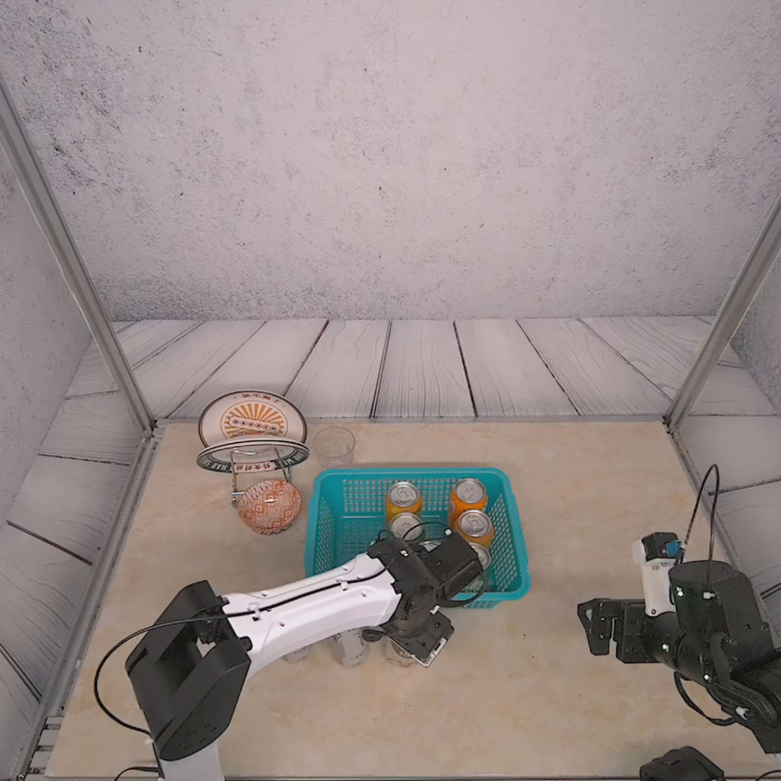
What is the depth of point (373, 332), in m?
1.094
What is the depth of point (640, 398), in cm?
123.2
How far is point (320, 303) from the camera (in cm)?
105.0
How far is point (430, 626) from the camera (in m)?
0.747
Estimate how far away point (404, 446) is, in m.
1.200
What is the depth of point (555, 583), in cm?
98.4
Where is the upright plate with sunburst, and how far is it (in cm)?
(240, 414), 103.1 cm
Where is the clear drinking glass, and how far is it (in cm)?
(334, 445), 113.5 cm
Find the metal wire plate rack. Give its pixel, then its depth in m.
(232, 460), 1.021 m
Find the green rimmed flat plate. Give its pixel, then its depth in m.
(243, 455), 1.009 m
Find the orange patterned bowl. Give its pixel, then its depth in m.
(269, 507), 1.075 m
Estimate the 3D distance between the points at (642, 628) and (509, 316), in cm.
64.4
